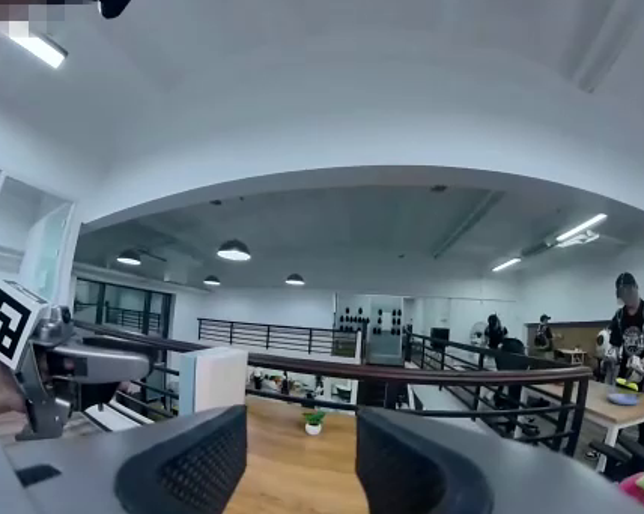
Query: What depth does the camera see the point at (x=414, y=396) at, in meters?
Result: It's about 4.396 meters away.
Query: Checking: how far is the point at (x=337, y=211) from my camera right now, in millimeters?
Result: The camera is 4298 millimeters from the point at (x=337, y=211).
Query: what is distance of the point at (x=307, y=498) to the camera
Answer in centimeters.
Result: 37.8 centimeters, roughly.
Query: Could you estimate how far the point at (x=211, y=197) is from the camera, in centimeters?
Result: Around 167.1 centimeters.
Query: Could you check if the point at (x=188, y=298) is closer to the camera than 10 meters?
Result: yes
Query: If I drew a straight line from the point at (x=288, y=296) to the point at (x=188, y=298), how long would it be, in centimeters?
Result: Roughly 330.1 centimeters in a straight line.
